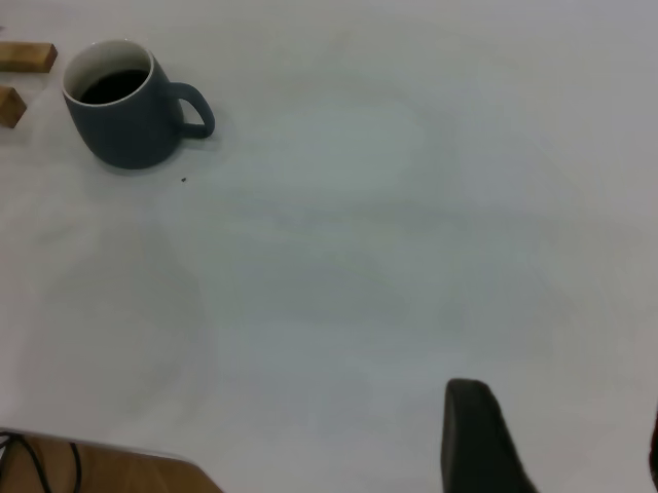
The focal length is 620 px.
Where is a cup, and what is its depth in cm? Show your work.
Position in the image: (129, 118)
Edge pixels: (78, 130), (168, 80)
Apparent size = sqrt((168 - 78)**2 + (130 - 80)**2) = 103 px
True size ~ 9.3 cm
Depth = focal length * true size / apparent size = 620 * 9.3 / 103 = 56.0 cm
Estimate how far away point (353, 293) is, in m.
0.531
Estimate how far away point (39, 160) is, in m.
0.616
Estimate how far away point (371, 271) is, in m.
0.540
